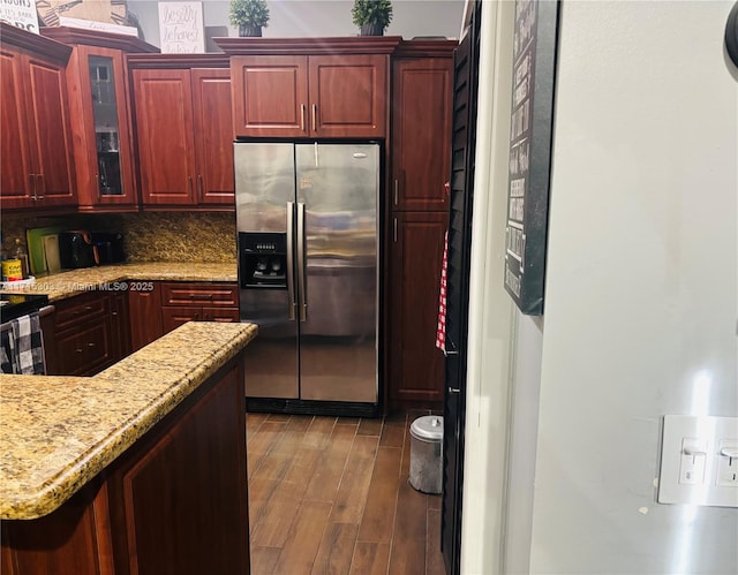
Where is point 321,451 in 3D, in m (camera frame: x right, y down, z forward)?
(-0.27, 0.93, 3.32)

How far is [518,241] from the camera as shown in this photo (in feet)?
2.89

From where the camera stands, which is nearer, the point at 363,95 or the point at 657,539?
the point at 657,539

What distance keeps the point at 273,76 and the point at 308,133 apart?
0.39 m

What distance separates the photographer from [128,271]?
393cm

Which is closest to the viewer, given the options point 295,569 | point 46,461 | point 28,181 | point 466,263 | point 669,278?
point 669,278

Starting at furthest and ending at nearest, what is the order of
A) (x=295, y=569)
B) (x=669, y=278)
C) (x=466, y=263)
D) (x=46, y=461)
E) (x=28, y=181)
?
(x=28, y=181)
(x=295, y=569)
(x=466, y=263)
(x=46, y=461)
(x=669, y=278)

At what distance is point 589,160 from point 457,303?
1178 millimetres

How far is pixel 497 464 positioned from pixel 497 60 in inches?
31.0

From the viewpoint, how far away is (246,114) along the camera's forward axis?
354 cm

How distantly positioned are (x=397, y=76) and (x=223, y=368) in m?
2.48

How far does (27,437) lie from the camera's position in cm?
103

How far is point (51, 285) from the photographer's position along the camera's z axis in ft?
11.2

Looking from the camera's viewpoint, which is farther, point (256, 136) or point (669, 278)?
point (256, 136)

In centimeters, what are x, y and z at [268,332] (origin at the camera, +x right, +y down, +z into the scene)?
(-64, 29, 370)

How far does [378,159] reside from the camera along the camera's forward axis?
11.2 feet

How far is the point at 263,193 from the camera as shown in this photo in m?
3.51

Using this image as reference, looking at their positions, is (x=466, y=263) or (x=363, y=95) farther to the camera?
(x=363, y=95)

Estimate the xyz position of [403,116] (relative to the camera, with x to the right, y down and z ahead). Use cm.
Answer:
(21, -104, 354)

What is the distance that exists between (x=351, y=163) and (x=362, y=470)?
1742 millimetres

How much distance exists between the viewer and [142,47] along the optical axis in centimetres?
387

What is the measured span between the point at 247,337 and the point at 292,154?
1969mm

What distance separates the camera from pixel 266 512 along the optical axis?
271cm
